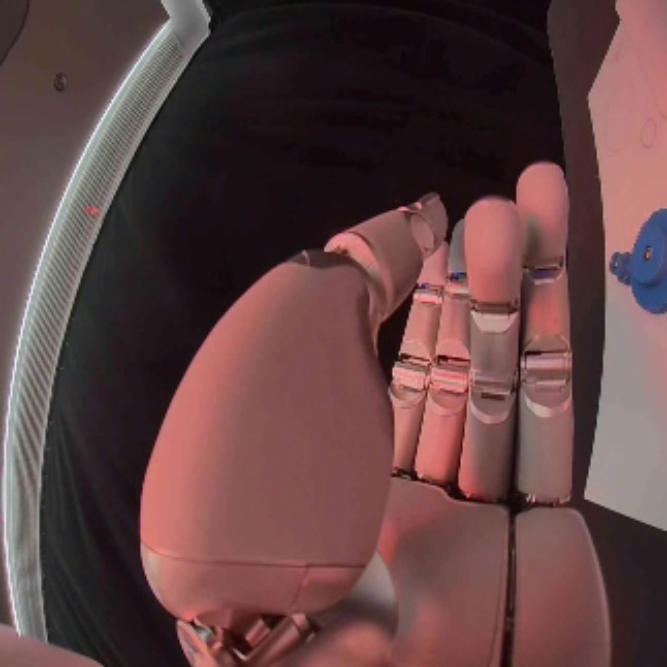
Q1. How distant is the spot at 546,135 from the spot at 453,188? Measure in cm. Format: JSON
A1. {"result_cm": 34.4}

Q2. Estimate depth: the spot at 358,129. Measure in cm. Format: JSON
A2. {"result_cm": 70.8}

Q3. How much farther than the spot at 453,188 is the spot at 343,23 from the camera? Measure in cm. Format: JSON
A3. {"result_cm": 18.1}

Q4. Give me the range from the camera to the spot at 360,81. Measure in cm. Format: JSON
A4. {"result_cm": 73.4}

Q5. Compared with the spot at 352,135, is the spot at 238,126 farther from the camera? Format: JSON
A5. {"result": true}

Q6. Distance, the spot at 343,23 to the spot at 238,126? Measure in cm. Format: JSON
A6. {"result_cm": 51.4}

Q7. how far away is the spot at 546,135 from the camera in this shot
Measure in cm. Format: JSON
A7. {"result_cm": 56.3}

